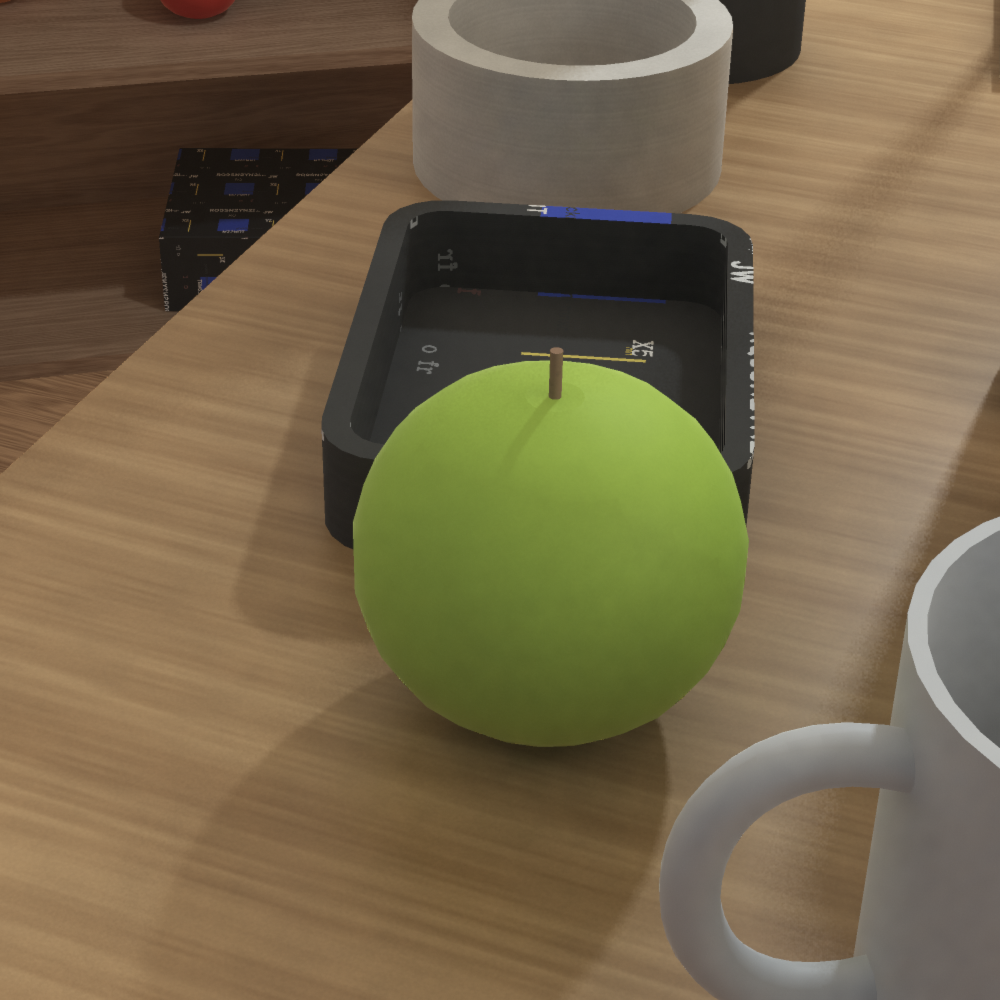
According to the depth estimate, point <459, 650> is 39 cm from the camera.
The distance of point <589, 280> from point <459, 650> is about 21 cm.
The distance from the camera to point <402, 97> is 217 cm.
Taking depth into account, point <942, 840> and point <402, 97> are 192 cm apart.
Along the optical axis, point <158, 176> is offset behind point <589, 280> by 157 cm.
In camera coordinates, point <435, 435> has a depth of 40 cm.
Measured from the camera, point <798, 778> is 31 cm away.
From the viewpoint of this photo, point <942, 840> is 31 cm away.
